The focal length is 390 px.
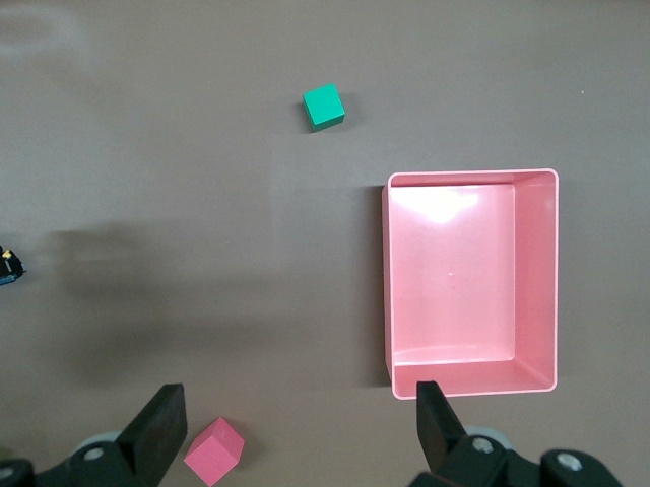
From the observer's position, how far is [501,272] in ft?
2.13

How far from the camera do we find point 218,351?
642 millimetres

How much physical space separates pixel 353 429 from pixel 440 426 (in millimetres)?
602

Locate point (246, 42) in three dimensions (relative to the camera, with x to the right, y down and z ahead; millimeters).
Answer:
(-127, -317, 609)

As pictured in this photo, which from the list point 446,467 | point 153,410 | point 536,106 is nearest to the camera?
point 446,467

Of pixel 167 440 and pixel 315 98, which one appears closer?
pixel 167 440

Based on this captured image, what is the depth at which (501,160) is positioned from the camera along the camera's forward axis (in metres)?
0.64

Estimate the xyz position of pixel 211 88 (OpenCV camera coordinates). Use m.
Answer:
(-0.181, -0.245, 0.612)

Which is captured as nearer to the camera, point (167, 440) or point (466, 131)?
point (167, 440)

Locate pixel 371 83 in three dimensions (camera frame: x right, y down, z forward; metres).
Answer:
(0.069, -0.256, 0.621)

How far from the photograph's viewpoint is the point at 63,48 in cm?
59.8

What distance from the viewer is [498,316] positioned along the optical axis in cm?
65.6

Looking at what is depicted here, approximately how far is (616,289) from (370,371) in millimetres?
439

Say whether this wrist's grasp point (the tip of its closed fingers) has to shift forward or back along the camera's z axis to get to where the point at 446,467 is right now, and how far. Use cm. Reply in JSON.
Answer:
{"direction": "back", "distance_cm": 6.8}

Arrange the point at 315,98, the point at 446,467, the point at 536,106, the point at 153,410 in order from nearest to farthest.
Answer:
1. the point at 446,467
2. the point at 153,410
3. the point at 315,98
4. the point at 536,106

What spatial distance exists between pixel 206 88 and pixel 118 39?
0.502ft

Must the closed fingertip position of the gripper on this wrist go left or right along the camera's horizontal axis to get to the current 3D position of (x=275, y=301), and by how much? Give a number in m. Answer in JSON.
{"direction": "left", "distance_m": 0.073}

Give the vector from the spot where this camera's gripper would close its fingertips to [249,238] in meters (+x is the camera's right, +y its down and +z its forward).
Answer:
(-0.115, -0.070, 0.468)

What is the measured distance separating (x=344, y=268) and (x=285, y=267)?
95mm

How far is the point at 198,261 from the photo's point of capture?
63.0cm

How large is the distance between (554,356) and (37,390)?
81.3cm

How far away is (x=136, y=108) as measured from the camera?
60.9cm

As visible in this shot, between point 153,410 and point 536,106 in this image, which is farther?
point 536,106

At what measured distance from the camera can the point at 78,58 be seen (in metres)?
0.60

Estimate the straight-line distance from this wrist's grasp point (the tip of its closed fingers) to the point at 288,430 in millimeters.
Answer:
556

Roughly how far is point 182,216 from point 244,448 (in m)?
0.40

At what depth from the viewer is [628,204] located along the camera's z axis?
2.123ft
